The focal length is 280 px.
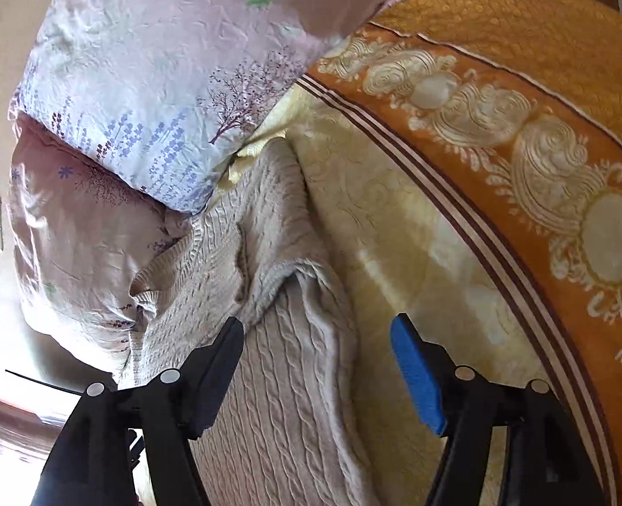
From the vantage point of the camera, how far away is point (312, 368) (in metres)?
0.15

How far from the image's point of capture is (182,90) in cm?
22.4

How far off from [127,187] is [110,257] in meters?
0.11

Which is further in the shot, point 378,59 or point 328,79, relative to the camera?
point 328,79

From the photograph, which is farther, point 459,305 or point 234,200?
point 234,200

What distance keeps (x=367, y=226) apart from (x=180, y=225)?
339 mm

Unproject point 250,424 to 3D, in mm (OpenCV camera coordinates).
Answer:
(-47, 132, 178)

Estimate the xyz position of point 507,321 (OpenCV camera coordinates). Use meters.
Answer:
(0.085, 0.030, 0.095)

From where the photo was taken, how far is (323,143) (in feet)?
0.68

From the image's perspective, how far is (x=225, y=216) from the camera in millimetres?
296

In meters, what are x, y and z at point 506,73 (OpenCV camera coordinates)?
(0.128, -0.117, 0.116)

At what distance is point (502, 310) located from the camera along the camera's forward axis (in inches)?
3.85

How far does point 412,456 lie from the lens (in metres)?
0.10

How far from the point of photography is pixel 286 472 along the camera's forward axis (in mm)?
140

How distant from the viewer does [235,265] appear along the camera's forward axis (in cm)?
22.1

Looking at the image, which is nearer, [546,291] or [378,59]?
[546,291]

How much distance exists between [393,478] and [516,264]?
12.1 cm

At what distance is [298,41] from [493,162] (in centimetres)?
22.3

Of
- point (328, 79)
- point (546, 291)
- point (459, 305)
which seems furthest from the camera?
point (328, 79)

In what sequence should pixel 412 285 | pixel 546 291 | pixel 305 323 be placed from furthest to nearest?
pixel 305 323, pixel 412 285, pixel 546 291

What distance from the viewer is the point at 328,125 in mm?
210

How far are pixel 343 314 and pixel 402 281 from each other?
0.04 metres

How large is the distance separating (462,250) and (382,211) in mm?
56
